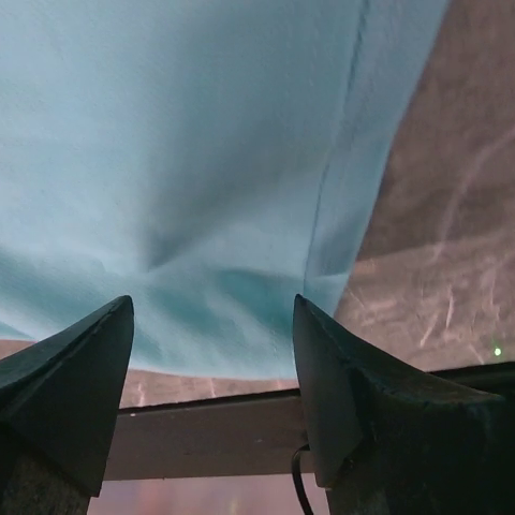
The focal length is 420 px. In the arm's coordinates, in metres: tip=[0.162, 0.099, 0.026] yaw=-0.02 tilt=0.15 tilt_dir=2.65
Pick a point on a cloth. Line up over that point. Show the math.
Cloth: pixel (178, 155)
Going straight down, the gripper lands at: (219, 267)
Offset right in the picture ≈ -0.011 m
Offset up in the picture ≈ 0.049 m
Picture right, in the arm's axes = (cos(yaw), sin(yaw)) = (cos(-0.02), sin(-0.02)) = (1.000, -0.020)
Picture up, in the arm's axes = (-sin(yaw), cos(yaw)) = (0.020, 1.000)
Move = offset right × picture right + offset up × picture up = -0.011 × (1.000, -0.020) + 0.049 × (0.020, 1.000) = (-0.010, 0.049) m
New position = tip + move = (0.162, 0.099) + (-0.010, 0.049) = (0.152, 0.148) m
Distance to move = √((-0.010)² + 0.049²) = 0.050 m
Lined up already (within 0.02 m)? 0.050 ≥ 0.02, so no
